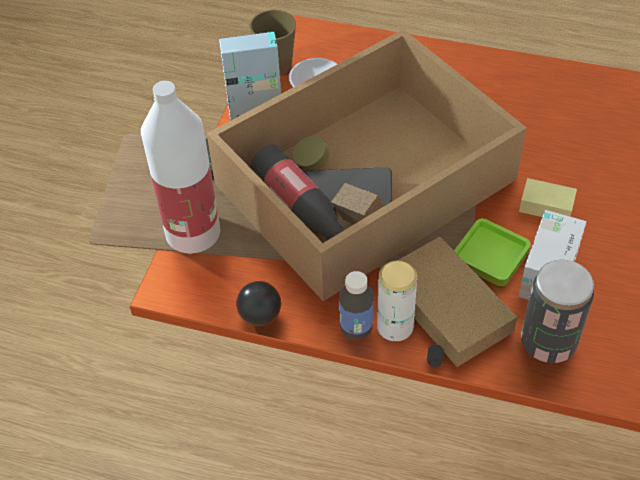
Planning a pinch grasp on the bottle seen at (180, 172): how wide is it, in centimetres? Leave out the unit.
9
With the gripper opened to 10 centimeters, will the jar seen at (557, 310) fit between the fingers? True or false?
True.
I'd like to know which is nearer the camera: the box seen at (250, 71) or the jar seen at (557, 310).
jar
